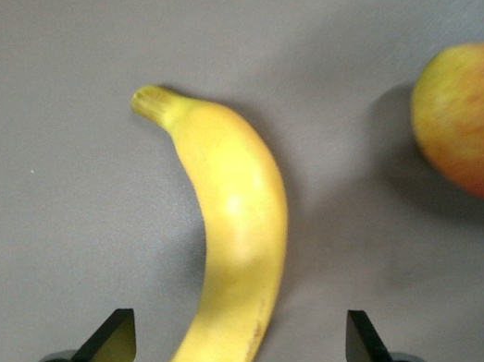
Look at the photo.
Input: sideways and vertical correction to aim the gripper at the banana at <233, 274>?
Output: left by 0.1 inches; up by 1.1 inches
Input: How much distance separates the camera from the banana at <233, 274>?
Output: 6.0 inches
